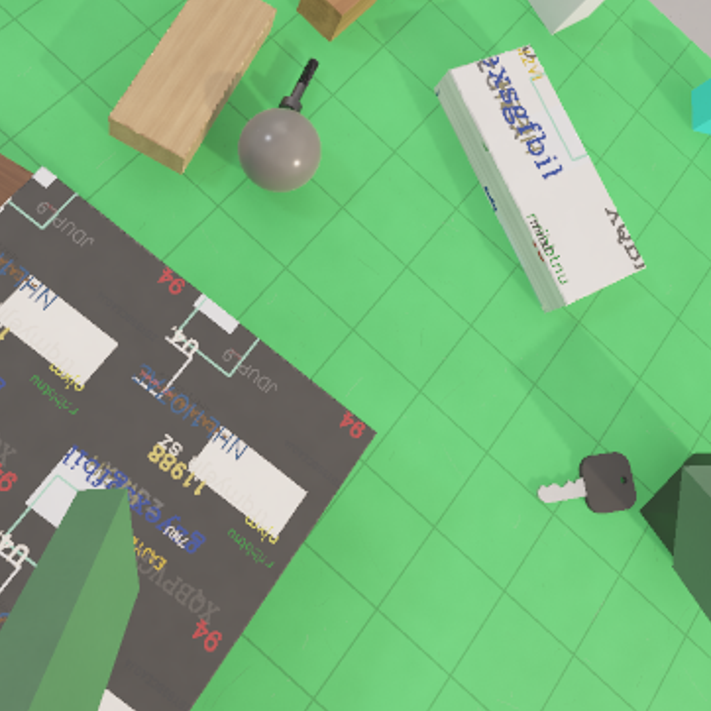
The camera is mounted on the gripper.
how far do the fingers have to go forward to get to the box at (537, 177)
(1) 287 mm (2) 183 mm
(1)
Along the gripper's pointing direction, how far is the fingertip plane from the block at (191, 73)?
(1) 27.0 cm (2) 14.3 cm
(1)
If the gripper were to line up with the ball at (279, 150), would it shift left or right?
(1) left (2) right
(1)
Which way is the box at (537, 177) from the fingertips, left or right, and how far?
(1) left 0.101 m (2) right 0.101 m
(2)
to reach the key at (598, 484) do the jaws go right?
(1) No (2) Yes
(2)
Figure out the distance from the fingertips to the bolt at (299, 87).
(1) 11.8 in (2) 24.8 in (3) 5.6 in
(1)
